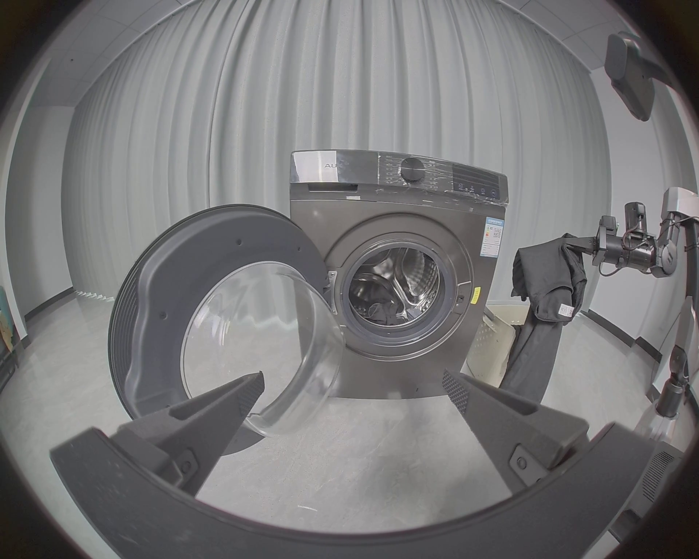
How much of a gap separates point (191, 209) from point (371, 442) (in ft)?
4.755

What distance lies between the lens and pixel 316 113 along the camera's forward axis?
29.61 inches

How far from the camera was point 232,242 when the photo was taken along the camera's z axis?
219 millimetres

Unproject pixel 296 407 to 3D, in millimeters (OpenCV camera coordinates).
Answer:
(-107, 264, 333)

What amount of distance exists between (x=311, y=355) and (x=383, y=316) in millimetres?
304

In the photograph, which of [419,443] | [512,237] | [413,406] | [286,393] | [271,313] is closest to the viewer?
[271,313]

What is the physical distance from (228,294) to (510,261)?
143.6 centimetres

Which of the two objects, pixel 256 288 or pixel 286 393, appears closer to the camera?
pixel 256 288

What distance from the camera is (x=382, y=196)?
429 millimetres

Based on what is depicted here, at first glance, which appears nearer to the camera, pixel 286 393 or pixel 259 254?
pixel 259 254

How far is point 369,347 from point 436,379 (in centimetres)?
31.6

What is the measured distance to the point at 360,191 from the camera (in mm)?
425

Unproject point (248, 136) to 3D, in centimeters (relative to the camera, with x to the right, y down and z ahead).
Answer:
(-54.0, -75.8, 78.5)

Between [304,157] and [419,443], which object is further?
[419,443]

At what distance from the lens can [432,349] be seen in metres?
0.574

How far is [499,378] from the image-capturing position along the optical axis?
0.634 metres

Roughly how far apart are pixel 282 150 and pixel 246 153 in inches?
8.07

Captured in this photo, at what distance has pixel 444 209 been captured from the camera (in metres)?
0.431

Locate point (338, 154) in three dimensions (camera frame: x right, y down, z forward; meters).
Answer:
(-0.025, -0.297, 0.402)

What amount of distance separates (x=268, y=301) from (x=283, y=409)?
9.03 inches

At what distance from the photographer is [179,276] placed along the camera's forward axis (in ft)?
0.531

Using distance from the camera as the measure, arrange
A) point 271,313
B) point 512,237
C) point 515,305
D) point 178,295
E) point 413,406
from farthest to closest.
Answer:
point 512,237 > point 515,305 > point 413,406 > point 271,313 > point 178,295

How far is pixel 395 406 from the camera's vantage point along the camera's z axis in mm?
649
